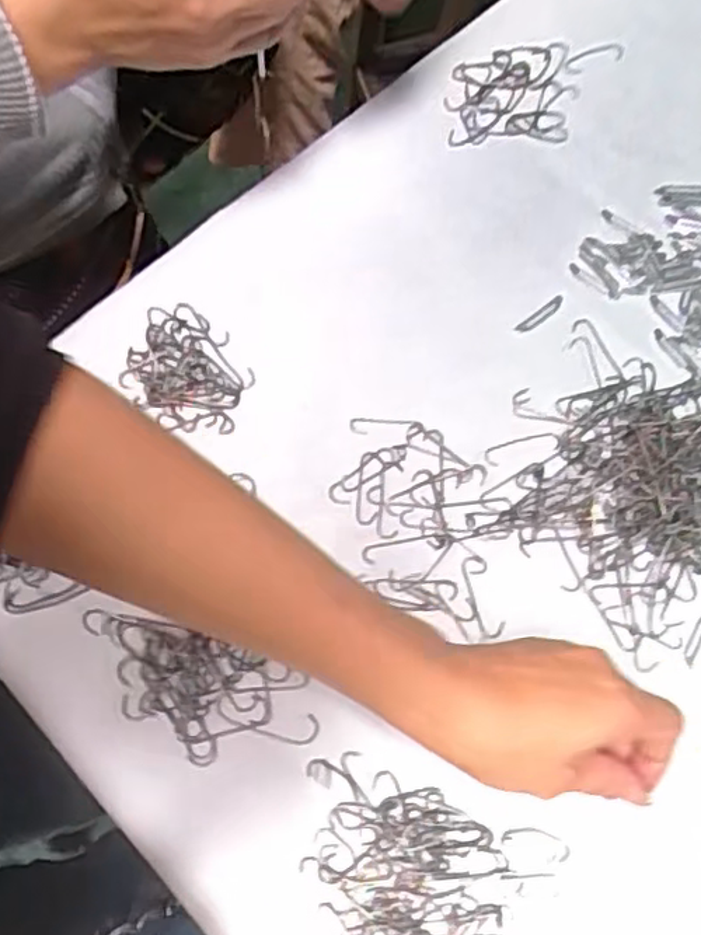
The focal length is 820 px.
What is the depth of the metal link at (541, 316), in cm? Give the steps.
Edge pixels: (517, 332), (562, 298)
Physical span ~ 3.2 cm
Span in the image = sqrt((562 - 517)**2 + (332 - 298)**2) = 56 px
Depth = focal length * physical span / span in the image = 820 * 3.2 / 56 = 46.9 cm
